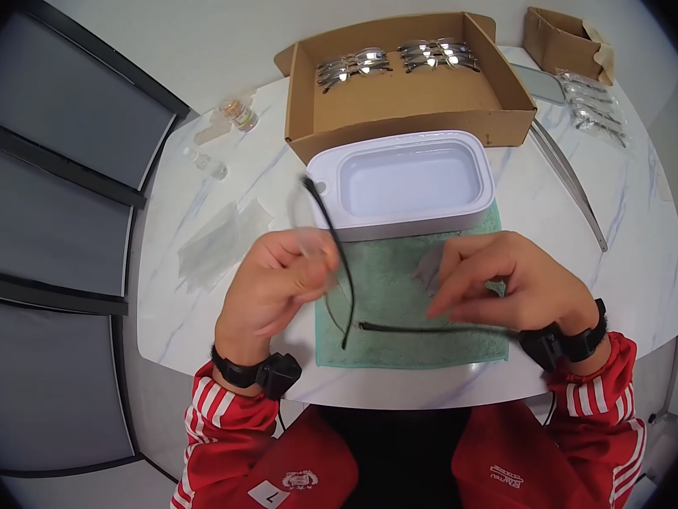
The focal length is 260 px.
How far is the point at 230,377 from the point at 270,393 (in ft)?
0.172

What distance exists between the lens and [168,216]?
0.486 m

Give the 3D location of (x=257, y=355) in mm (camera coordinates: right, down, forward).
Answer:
(-87, 108, 253)

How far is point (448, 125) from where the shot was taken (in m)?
0.261

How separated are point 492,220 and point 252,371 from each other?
0.339 metres

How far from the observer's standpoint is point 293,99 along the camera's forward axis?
0.384 metres

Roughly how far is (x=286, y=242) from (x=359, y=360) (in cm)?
18.0

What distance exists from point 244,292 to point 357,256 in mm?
168

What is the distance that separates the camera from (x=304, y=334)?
1.118ft

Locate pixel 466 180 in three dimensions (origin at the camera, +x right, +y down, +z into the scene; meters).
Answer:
(0.150, -0.087, 0.272)

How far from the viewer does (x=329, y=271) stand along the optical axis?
0.629ft

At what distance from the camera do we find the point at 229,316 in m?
0.217

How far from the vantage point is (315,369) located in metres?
0.323

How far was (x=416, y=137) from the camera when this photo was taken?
10.68 inches

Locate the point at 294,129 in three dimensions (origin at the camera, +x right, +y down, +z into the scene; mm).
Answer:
(-70, -199, 379)

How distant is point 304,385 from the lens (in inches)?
12.70

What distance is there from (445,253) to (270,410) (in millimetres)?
277
